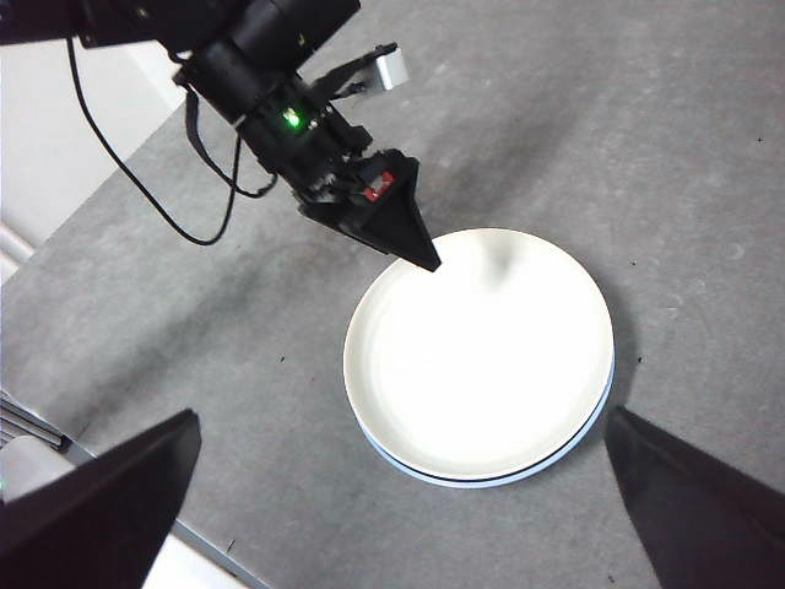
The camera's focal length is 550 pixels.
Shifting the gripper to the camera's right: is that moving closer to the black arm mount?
No

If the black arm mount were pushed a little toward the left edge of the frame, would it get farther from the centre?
Yes

